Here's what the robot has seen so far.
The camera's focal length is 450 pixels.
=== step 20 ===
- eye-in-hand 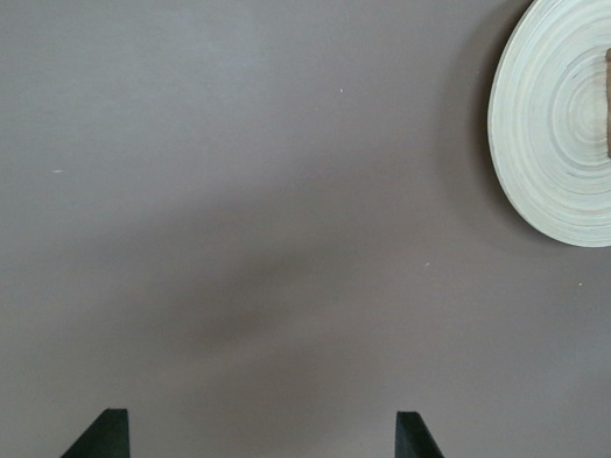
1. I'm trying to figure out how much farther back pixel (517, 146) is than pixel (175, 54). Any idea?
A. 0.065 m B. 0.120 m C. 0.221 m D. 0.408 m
A
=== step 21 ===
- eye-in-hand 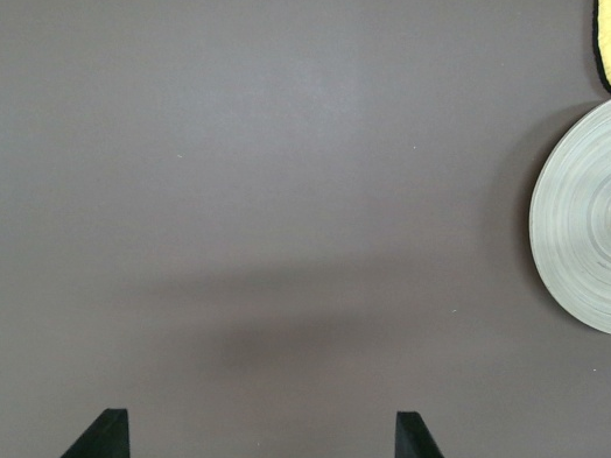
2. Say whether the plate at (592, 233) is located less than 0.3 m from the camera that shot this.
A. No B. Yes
A
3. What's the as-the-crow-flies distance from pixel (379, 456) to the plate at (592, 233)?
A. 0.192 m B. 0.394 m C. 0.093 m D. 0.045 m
B
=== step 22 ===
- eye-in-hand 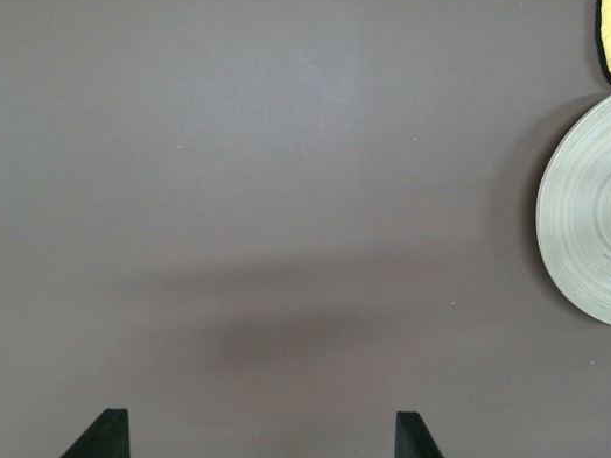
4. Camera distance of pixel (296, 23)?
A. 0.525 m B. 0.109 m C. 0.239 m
A
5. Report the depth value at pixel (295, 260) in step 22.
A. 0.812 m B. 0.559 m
B
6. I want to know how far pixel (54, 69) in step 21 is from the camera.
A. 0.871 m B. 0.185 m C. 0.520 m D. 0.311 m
C
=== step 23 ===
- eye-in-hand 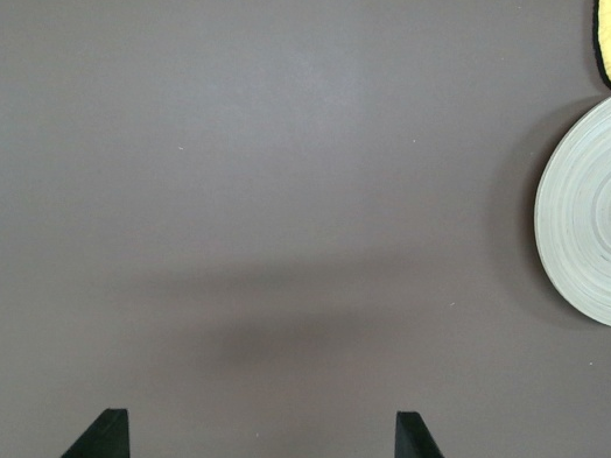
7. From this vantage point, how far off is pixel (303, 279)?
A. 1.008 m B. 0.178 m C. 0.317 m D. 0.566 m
D
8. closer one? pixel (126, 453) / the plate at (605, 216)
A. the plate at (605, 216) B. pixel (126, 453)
B
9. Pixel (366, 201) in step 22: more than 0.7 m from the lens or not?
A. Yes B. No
B
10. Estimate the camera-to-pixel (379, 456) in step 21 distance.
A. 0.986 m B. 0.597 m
B
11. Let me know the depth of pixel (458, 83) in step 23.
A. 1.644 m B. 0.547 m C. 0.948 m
B
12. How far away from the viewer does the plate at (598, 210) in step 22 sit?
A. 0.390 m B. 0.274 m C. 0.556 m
C
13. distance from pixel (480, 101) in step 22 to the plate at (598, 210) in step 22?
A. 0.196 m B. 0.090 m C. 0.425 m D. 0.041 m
A
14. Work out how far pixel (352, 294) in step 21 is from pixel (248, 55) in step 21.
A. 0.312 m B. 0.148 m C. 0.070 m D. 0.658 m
A
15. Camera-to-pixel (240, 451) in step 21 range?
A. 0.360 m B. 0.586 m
B
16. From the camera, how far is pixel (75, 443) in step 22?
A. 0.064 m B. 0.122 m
B
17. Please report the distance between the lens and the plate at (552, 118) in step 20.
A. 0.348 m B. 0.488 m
B
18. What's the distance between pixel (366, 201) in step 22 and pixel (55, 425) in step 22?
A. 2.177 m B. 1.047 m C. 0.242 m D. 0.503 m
D
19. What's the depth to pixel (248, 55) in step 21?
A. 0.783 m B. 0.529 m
B
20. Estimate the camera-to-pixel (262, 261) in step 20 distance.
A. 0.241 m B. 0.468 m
B
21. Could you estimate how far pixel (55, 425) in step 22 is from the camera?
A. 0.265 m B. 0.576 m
B
